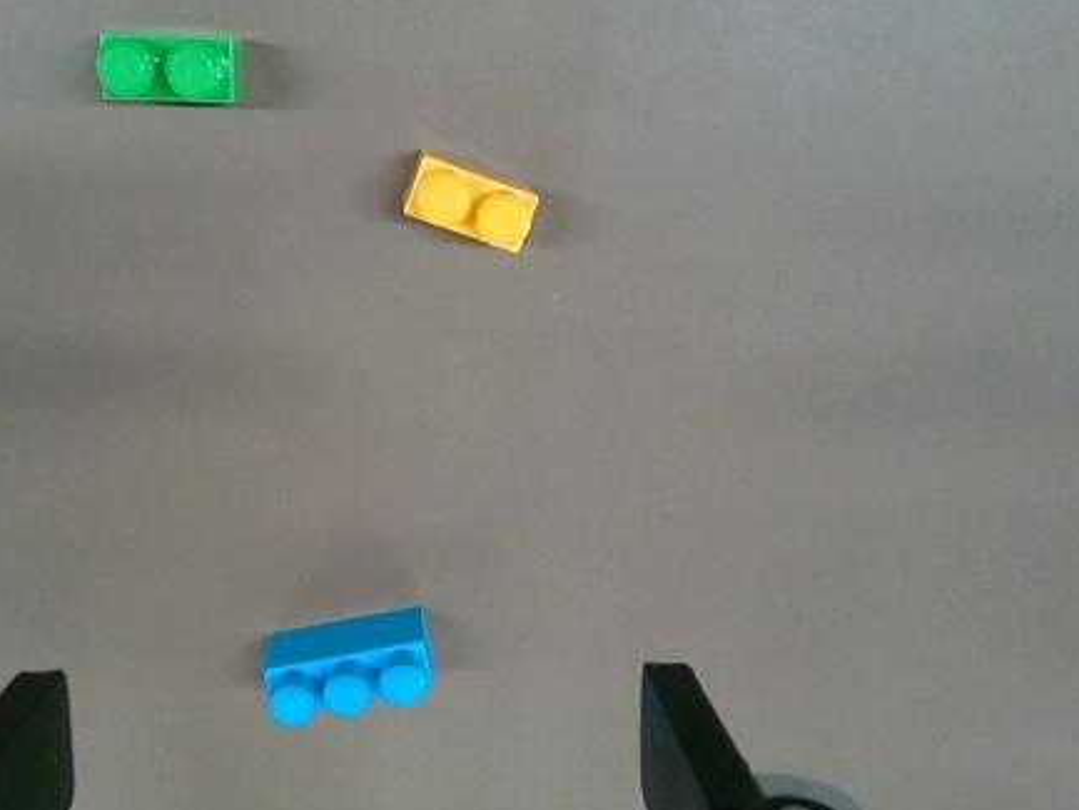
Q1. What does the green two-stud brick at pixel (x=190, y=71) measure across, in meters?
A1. About 0.030 meters, judging by the image.

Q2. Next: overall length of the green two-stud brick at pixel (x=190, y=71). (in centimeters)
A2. Roughly 6.7 centimeters.

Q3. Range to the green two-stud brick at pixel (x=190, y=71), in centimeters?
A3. Roughly 44.6 centimeters.

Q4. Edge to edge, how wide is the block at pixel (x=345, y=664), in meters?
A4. Looks like 0.057 meters.

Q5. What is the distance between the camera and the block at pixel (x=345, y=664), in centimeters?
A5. Around 55.1 centimeters.

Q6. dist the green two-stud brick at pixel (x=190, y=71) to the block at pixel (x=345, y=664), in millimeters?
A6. My estimate is 335 millimeters.

